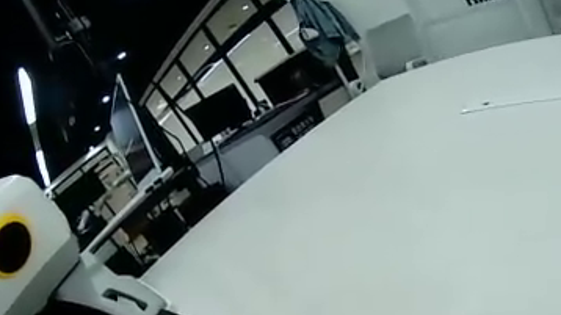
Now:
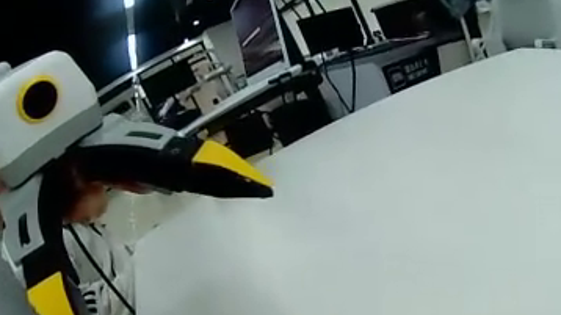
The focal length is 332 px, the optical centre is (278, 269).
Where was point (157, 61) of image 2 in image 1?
[68, 174]
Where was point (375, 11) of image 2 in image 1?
[258, 81]
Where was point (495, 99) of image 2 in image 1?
[343, 146]
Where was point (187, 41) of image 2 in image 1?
[92, 149]
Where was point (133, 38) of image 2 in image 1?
[41, 154]
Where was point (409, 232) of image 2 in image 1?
[242, 306]
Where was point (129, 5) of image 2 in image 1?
[31, 121]
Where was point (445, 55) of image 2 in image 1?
[328, 106]
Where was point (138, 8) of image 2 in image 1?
[40, 123]
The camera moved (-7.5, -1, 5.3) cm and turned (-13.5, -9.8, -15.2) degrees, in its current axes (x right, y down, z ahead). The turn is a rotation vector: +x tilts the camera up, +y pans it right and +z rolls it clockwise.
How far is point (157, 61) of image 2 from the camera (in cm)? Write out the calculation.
Match in image 1: (68, 174)
Lens distortion: too large to triangulate
Depth by eye ≈ 424.0 cm
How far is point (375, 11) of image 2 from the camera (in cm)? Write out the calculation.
Match in image 1: (258, 81)
Lens distortion: too large to triangulate
Depth by eye ≈ 258.4 cm
